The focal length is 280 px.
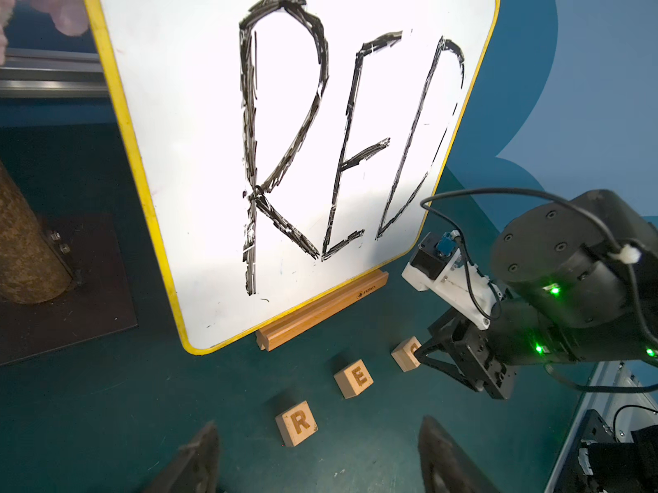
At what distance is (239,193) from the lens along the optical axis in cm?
19.2

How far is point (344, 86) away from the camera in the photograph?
211 mm

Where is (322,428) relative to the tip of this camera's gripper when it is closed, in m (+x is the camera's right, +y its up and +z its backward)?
(-0.003, -0.134, -0.206)

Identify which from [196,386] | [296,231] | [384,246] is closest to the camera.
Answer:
[296,231]

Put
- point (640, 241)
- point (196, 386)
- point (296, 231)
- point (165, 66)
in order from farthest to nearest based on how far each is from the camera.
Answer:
point (196, 386) > point (296, 231) > point (640, 241) > point (165, 66)

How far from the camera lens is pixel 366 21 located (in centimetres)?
19.9

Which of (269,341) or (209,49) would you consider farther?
(269,341)

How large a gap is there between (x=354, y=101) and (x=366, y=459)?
0.34m

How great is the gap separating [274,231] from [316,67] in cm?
11.2

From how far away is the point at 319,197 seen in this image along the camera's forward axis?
0.25m

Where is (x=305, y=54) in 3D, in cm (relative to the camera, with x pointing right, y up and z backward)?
(-1.5, 11.1, -18.0)

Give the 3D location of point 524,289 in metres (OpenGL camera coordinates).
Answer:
(0.131, -0.028, -0.189)

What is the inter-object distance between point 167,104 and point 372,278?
0.28 m

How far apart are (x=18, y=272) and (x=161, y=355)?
0.13 metres

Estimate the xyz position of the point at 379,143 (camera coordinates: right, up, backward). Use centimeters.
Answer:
(4.6, 8.8, -26.6)

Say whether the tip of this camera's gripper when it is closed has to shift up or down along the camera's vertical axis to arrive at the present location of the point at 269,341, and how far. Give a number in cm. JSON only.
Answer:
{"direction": "down", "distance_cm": 3.1}

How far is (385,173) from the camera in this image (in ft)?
0.97

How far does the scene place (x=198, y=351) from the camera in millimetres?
232

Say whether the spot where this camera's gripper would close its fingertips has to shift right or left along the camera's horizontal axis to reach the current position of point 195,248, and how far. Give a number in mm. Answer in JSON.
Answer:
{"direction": "left", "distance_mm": 89}

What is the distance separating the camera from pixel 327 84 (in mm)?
200

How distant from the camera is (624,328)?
176 mm

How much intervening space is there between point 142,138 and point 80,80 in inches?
11.00

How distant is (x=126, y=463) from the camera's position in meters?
0.22

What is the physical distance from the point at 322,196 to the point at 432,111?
0.15 m

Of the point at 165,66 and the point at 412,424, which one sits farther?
the point at 412,424

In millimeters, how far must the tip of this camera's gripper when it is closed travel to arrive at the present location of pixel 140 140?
150

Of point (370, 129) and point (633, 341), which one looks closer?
point (633, 341)
